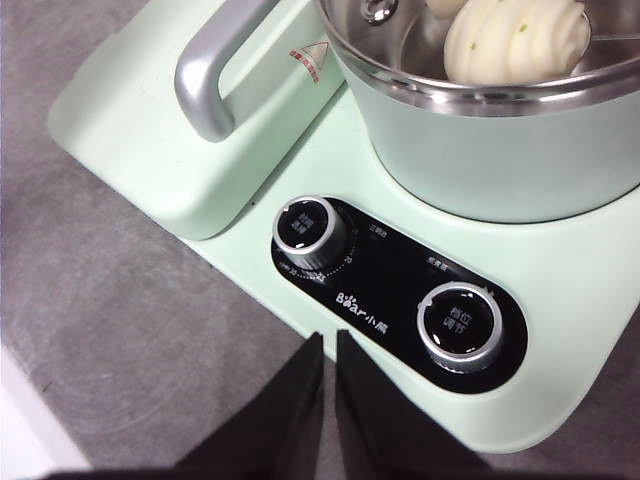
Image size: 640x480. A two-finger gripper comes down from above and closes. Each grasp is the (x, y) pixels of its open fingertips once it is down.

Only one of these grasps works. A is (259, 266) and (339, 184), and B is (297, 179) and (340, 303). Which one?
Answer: B

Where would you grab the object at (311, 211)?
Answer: [[291, 194], [340, 288]]

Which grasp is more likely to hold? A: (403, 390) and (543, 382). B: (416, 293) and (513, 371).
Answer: B

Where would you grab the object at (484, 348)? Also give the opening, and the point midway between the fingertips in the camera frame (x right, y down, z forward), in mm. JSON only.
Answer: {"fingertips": [[398, 338], [529, 325]], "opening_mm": 53, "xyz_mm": [56, 39, 190]}

